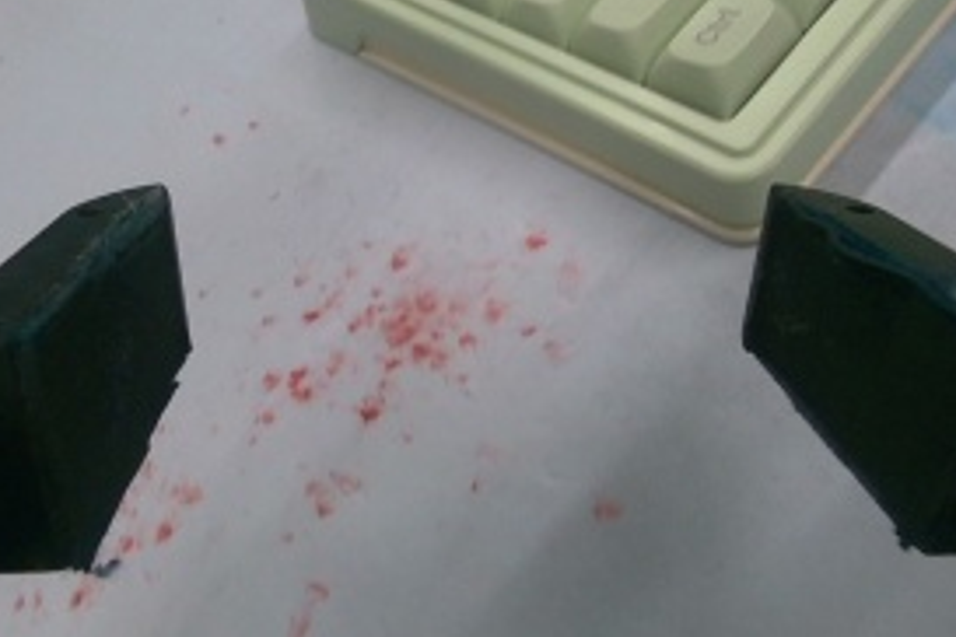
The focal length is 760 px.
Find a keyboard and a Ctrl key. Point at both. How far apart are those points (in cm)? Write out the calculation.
Keyboard: pixel (670, 12), depth ≈ 14.2 cm
Ctrl key: pixel (733, 43), depth ≈ 13.1 cm
Gap in the image plane ≈ 1.2 cm
Depth gap = 14.2 - 13.1 = 1.1 cm
Straight-line distance = √(gap in the image plane² + depth gap²) = √(1.2² + 1.1²) = 1.6 cm
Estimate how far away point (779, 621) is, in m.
0.113
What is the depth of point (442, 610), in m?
0.133
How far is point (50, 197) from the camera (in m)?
0.244
